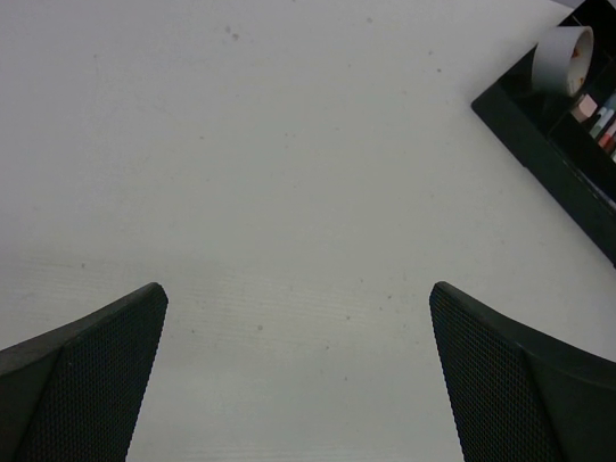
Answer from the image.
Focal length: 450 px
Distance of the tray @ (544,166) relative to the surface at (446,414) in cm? roughly 32.3 cm
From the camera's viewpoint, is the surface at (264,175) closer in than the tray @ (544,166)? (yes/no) Yes
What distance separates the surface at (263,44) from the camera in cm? The camera is 48.9 cm from the surface at (263,44).
